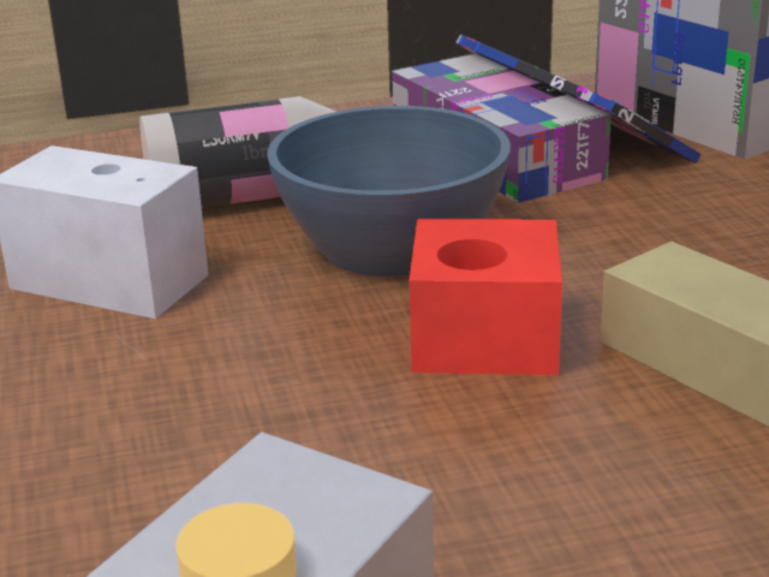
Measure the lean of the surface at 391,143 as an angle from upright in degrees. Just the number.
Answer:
20
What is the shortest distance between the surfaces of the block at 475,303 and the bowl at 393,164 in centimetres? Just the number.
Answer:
0.9
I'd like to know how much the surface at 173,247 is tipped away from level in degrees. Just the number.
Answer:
90
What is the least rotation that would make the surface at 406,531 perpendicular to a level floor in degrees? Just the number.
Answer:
0
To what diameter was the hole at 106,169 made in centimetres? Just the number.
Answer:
1.4
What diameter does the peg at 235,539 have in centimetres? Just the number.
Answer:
2.8
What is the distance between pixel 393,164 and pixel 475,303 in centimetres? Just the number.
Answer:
17.9
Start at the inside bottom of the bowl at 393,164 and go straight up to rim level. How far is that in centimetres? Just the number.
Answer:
5.2
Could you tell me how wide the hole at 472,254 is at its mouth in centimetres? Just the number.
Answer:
3.0
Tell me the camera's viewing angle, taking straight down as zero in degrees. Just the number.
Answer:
62
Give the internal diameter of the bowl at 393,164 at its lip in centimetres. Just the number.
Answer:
11.1
